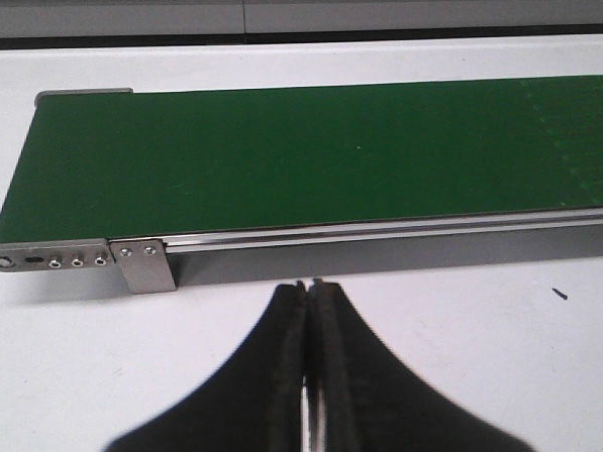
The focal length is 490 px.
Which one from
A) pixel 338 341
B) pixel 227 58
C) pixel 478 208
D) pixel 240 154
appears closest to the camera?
pixel 338 341

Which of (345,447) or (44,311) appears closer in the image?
(345,447)

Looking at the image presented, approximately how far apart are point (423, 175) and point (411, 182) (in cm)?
1.3

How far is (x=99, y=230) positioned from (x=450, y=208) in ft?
0.799

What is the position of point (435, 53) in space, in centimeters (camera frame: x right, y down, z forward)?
(15.9, -20.4, 57.9)

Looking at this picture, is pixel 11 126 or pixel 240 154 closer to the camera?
pixel 240 154

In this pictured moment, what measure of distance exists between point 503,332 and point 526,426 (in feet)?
0.216

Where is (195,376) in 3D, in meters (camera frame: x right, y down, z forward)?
(-0.073, 0.104, 0.350)

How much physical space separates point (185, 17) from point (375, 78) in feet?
0.741

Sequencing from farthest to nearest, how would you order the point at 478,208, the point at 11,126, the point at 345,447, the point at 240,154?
the point at 11,126, the point at 240,154, the point at 478,208, the point at 345,447

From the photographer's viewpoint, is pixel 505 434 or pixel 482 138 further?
pixel 482 138

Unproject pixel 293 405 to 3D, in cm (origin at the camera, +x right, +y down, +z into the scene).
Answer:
(-0.1, 2.6, 7.2)

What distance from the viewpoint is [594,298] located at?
39.5 cm

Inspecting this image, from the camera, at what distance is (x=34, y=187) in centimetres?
35.6

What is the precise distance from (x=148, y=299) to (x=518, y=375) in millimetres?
275

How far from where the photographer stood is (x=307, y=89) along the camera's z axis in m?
0.429

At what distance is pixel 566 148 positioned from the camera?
394 millimetres

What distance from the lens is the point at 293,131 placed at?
398mm

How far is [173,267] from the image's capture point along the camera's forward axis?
396 mm

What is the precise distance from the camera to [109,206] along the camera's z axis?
1.141 feet

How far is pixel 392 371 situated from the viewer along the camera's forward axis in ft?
0.256

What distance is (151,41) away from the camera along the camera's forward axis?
1.878 ft
